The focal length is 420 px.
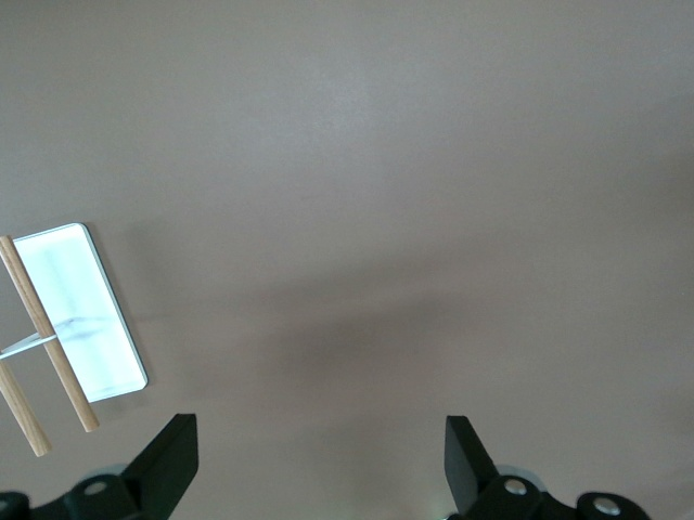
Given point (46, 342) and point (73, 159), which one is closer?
point (46, 342)

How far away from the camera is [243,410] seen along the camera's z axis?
59.5 centimetres

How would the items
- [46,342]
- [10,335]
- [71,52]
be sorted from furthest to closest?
1. [10,335]
2. [71,52]
3. [46,342]

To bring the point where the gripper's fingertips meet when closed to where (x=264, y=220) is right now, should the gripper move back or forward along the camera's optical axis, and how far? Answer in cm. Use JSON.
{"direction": "forward", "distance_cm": 37.5}

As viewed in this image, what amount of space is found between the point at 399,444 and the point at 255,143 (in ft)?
1.514

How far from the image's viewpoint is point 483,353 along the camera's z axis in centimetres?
57.9

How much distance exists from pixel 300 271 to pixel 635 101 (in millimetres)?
467

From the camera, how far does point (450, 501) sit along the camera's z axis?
0.628 metres

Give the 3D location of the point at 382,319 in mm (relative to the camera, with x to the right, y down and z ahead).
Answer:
(43, 73, 568)

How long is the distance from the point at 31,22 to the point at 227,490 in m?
0.662

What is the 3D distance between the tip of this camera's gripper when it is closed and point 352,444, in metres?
0.486

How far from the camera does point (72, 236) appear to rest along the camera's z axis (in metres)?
0.537

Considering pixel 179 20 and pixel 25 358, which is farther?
pixel 25 358

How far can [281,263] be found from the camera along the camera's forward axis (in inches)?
21.70

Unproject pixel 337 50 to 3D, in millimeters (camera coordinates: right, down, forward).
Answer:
(-15, -255, 498)

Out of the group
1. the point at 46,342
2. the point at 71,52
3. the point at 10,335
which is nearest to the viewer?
the point at 46,342

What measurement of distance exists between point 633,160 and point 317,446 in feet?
1.880

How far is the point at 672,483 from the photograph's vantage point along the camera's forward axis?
0.623 meters

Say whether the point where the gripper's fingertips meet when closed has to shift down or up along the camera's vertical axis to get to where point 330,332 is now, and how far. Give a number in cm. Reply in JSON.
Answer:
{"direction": "down", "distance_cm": 2.9}

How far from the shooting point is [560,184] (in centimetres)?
53.2

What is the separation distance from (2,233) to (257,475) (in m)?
0.478

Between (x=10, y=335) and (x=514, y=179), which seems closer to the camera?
(x=514, y=179)

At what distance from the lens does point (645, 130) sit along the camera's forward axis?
518mm

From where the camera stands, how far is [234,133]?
1.696 ft

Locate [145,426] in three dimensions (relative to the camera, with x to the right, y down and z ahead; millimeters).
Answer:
(-294, 233, 600)

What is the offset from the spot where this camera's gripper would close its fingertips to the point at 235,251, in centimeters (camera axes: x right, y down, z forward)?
(-13.9, -7.9, 38.3)

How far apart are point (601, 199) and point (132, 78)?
603 mm
